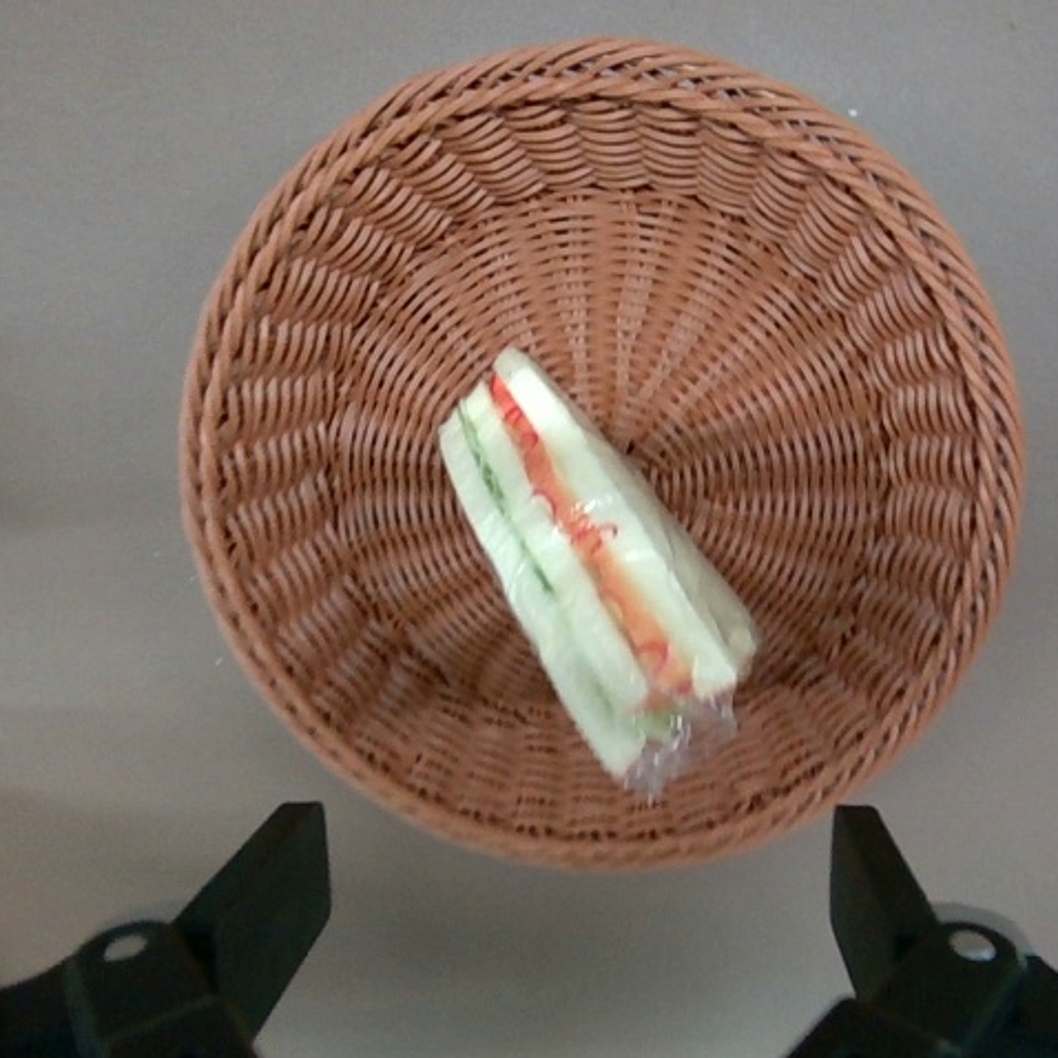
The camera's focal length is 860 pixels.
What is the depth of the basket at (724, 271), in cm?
29.4
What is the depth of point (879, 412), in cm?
32.9
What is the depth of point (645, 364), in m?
0.321
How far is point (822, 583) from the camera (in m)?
0.347
